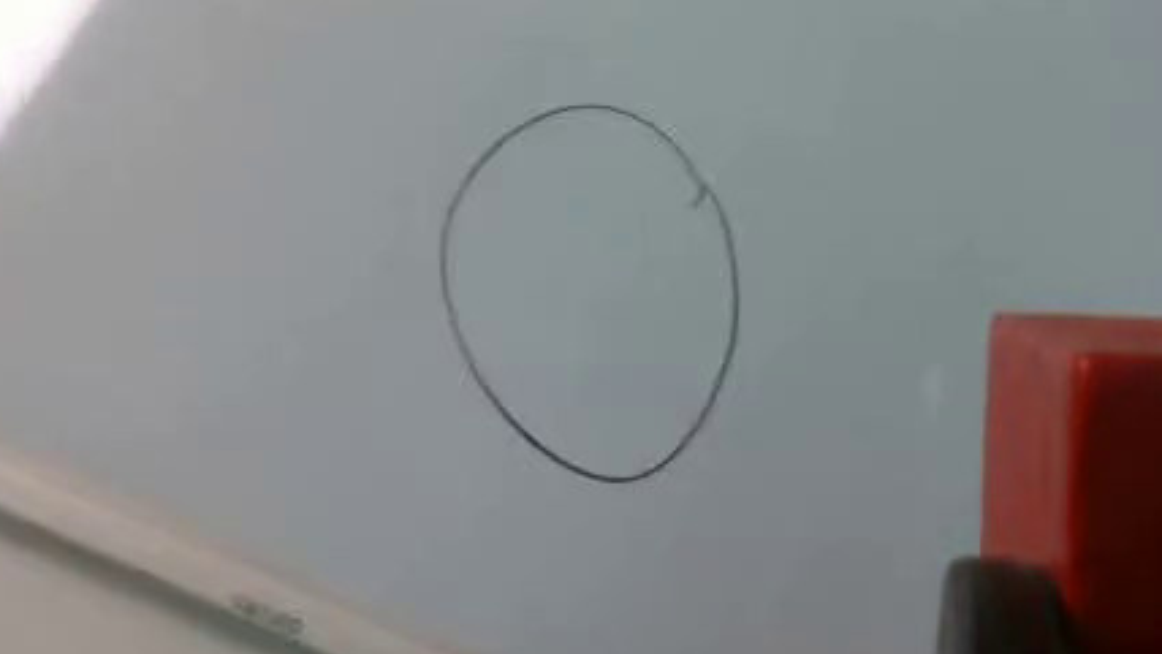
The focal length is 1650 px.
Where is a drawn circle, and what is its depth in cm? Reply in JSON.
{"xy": [590, 215], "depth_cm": 50.4}
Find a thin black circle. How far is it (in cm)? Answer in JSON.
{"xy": [566, 109], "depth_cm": 51.8}
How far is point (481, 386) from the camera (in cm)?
48.4
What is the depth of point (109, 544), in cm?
47.5
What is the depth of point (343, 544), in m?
0.47
